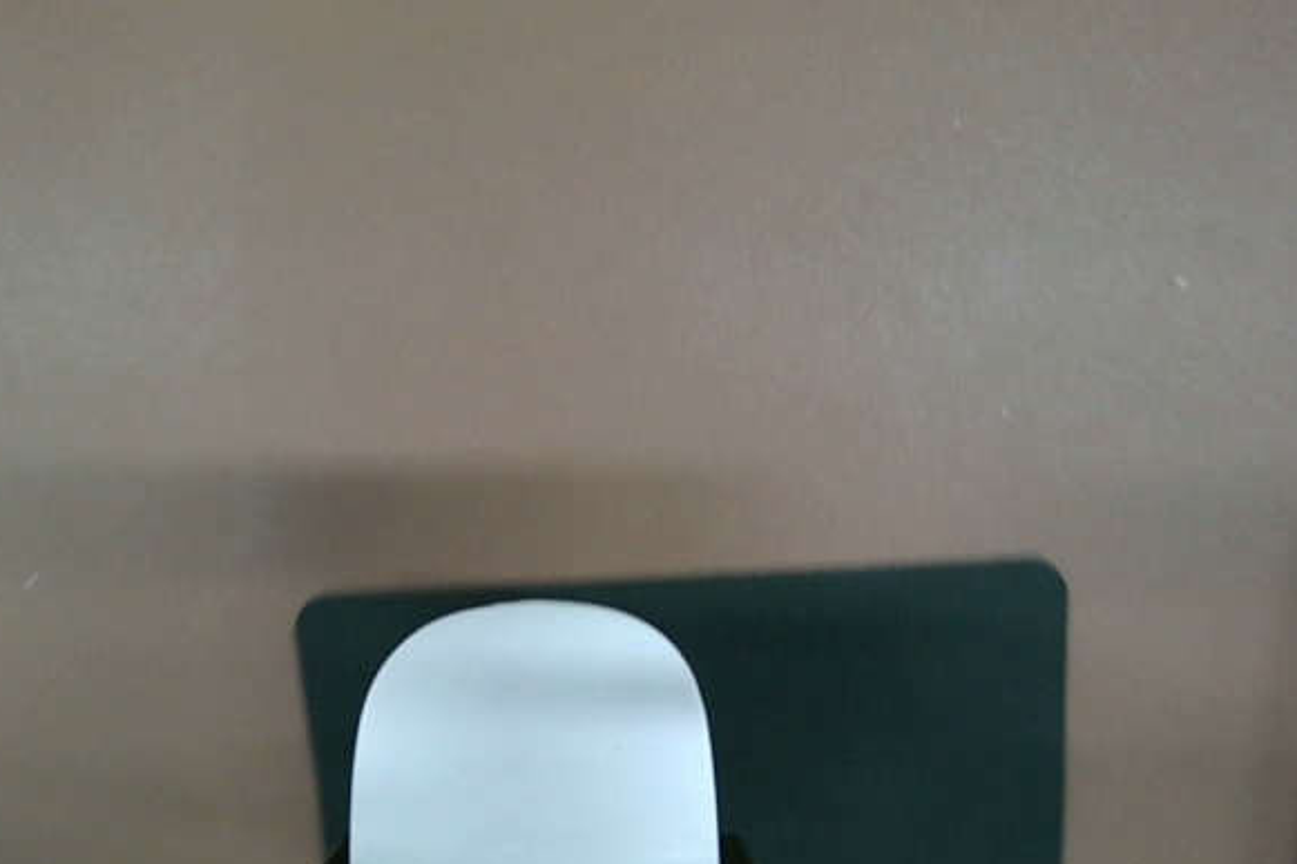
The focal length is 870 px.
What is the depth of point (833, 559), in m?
0.23
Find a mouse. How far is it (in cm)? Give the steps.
Pixel: (536, 849)
Edge pixels: (349, 836), (717, 836)
Size in pixels = 717 - 349 = 368 px
True size ~ 5.8 cm
Distance = focal length * true size / size in pixels = 870 * 5.8 / 368 = 13.7 cm
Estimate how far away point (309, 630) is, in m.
0.24
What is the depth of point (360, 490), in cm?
23.4
